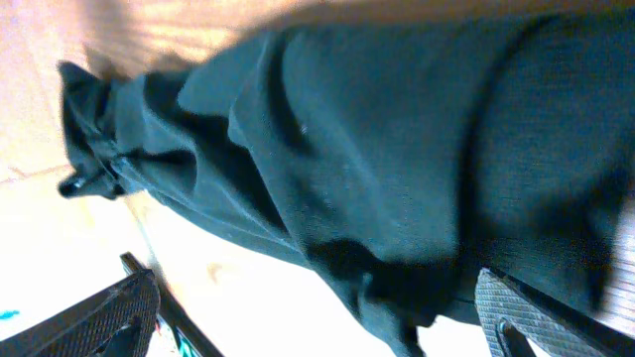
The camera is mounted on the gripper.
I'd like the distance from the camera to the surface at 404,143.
~10.0 cm.
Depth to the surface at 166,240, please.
~47.0 cm.
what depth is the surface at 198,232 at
~36.0 cm.
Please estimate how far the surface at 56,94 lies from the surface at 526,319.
~96.6 cm.
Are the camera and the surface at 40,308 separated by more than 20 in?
Yes.
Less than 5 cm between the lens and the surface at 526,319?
No.
